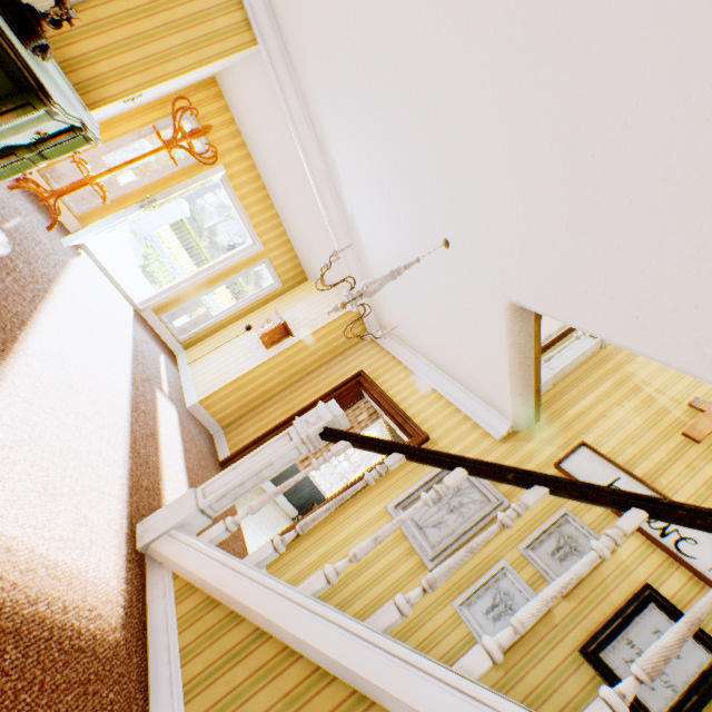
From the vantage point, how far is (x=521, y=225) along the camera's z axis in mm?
2354

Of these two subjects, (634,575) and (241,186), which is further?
(241,186)

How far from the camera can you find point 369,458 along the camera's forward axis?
789cm

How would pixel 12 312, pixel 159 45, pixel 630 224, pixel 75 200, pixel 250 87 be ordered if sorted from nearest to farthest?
pixel 630 224, pixel 12 312, pixel 159 45, pixel 250 87, pixel 75 200

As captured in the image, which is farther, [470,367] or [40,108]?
[470,367]

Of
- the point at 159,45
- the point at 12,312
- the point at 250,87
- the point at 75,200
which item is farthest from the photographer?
the point at 75,200

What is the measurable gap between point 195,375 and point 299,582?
3575 millimetres

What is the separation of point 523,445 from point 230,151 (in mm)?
5762

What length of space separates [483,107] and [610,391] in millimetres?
3381

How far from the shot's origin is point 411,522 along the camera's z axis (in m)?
3.59

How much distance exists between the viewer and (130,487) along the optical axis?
2658 mm

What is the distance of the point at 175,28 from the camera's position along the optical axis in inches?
132

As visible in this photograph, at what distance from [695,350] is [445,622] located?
2.69 m

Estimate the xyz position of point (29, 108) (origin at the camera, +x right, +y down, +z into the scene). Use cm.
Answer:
(-131, -99, 143)

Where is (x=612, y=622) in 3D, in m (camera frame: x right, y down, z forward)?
(1.88, 1.96, 2.62)

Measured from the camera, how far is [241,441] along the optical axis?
5270 millimetres

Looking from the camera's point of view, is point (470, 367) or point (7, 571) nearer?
point (7, 571)

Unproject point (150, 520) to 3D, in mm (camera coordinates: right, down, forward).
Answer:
(-1419, 1134, 2461)

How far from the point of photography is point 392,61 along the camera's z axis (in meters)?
2.54

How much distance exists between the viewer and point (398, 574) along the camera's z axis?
3.31m

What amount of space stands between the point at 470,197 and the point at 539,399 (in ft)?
7.49

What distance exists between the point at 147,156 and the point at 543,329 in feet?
25.7

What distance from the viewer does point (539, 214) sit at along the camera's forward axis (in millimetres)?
2191
